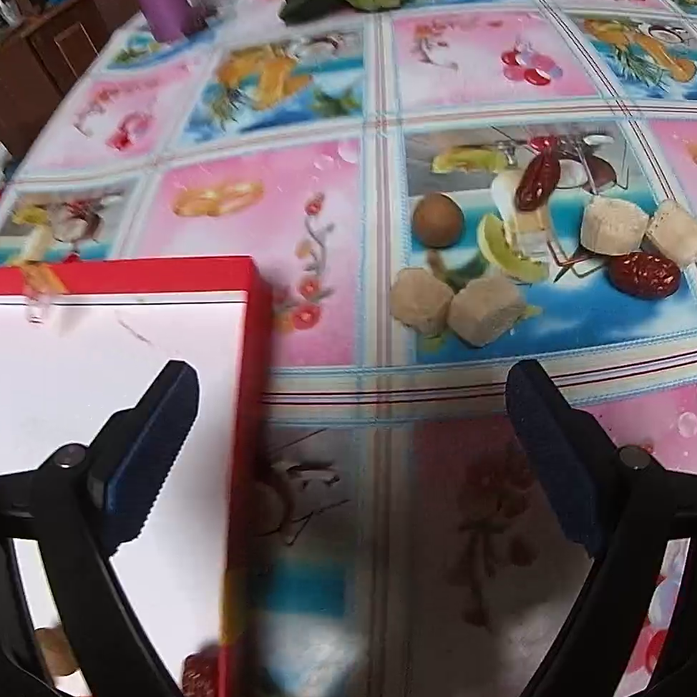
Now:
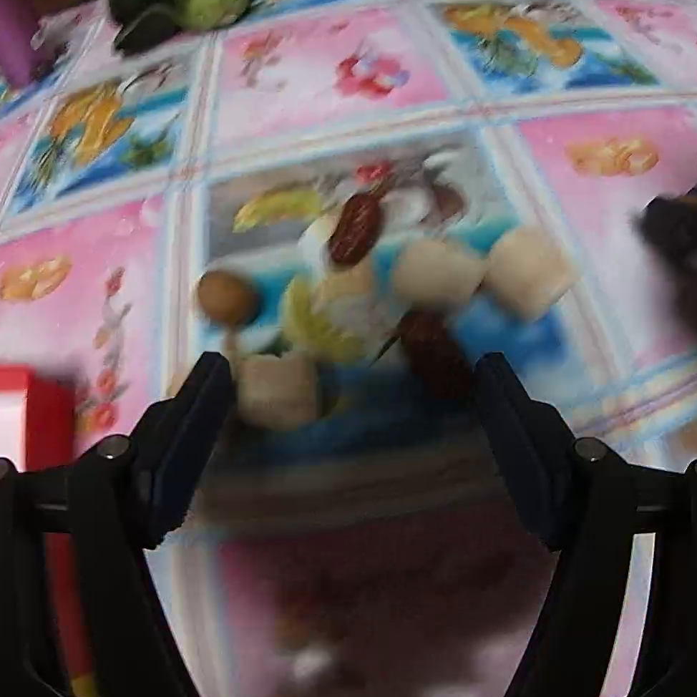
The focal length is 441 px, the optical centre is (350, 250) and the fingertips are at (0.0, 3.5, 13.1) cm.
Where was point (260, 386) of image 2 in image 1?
[482, 294]
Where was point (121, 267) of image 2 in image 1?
[320, 193]
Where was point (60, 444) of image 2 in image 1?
[261, 336]
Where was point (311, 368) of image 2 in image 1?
[515, 283]
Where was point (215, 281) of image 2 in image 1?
[435, 210]
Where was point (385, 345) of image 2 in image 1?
[562, 270]
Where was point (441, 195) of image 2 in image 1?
[594, 167]
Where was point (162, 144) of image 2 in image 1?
[350, 99]
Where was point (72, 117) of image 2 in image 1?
[242, 69]
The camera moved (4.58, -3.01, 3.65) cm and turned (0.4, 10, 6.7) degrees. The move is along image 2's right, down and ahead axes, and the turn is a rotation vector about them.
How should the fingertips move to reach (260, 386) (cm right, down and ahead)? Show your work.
Same point in image 1: (482, 294)
Lens distortion: small
With the camera's turn undone = (482, 294) rotated by (-0.4, -10, -6.7) degrees = (406, 285)
Parallax in x = 406 − 260 = 146 px
Pixels from centre = 406 − 350 = 56 px
Depth = (focal length × move right − pixels from centre × move ahead) ÷ parallax = (441 × 4.58 − 56 × 3.65) ÷ 146 = (2019.78 − 204.4) ÷ 146 = 1815.38 ÷ 146 = 12.4 cm
Right of the camera ≈ -2.7 cm
Down from the camera ≈ 4.0 cm
Offset = (right, down, depth) − fingertips = (-2.7, 4.0, 12.4) − (0.0, 3.5, 13.1) = (-2.7, 0.5, -0.7) cm
Between the fingers? maybe
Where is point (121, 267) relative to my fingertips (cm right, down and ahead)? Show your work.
Same point in image 1: (320, 193)
Lens distortion: too large to triangulate
Estimated depth ≈ 17.5 cm
Right of the camera ≈ -10.0 cm
Down from the camera ≈ 0.7 cm
Offset = (right, down, depth) − fingertips = (-10.0, 0.7, 17.5) − (0.0, 3.5, 13.1) = (-10.0, -2.8, 4.4) cm
Between the fingers? no
